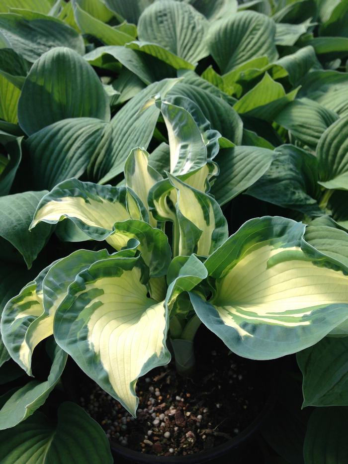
Question: How far apart are the variegated hosta leaf at (113, 326) and the black plastic pot at (205, 456) in real space, point to point?
Answer: 159 millimetres

Question: Check if the black plastic pot is closer to camera than the variegated hosta leaf at (113, 326).
Answer: no

Question: Depth reading at the point at (252, 244)?
Answer: 490 millimetres

Question: what depth is the point at (252, 269) at
Answer: 494 millimetres

Question: How far does the camera sit from the point at (231, 269)?
Answer: 498 millimetres

Question: Can you estimate how far the point at (231, 269) is from the point at (252, 244)?
Answer: 25 millimetres

Question: The point at (226, 194) is how far from the camera?
Answer: 617 millimetres

